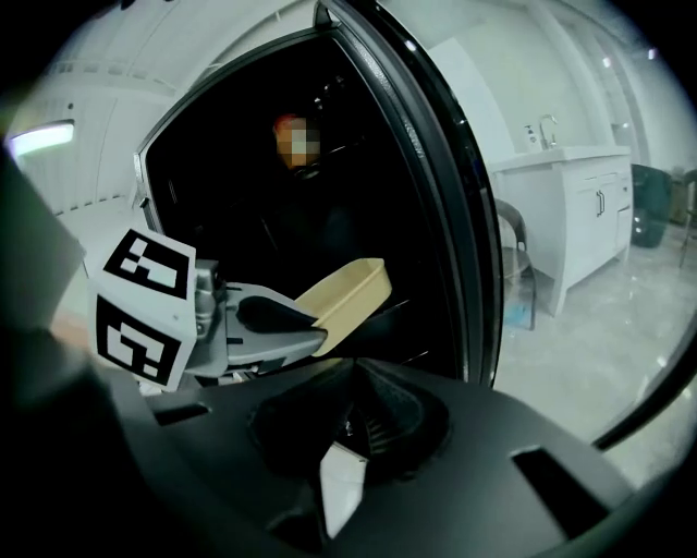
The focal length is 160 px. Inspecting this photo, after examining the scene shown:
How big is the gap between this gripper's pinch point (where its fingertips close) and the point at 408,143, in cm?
19.7

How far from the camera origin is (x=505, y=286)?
0.130 meters

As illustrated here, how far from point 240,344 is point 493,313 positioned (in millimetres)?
245

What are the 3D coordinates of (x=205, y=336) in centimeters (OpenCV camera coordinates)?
(-12.0, 4.7, 10.3)

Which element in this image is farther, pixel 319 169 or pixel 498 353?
pixel 319 169

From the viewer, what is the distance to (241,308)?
137 millimetres

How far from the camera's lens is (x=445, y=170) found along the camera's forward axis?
4.11 inches

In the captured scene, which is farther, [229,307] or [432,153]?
[229,307]

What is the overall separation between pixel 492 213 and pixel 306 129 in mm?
296

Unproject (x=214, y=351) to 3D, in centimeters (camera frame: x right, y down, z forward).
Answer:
(-11.3, 5.9, 10.4)

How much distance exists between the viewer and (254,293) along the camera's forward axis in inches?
5.99

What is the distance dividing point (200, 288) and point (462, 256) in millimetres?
227

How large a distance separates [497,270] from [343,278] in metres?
0.230

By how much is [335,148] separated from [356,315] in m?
0.263

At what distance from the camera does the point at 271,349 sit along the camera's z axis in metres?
0.121

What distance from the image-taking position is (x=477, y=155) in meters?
0.091

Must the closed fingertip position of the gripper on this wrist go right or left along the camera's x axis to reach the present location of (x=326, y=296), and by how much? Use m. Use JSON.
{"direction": "left", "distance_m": 0.041}

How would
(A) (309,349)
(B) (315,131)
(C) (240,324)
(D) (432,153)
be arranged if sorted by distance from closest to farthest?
(D) (432,153) → (C) (240,324) → (A) (309,349) → (B) (315,131)

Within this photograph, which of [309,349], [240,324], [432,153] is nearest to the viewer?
[432,153]

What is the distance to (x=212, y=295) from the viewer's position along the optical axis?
0.110 metres

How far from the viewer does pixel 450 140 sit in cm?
9.1

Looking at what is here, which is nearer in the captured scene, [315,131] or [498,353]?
[498,353]

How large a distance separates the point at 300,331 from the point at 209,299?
0.275 feet

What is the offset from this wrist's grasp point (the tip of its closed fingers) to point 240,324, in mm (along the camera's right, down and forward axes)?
(-90, -14, 16)

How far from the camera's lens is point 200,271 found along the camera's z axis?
0.341 feet

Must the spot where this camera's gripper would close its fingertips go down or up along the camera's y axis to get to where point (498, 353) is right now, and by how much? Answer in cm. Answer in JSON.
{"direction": "down", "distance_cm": 5.0}

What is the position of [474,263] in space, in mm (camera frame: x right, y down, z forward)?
(109, -14, 128)
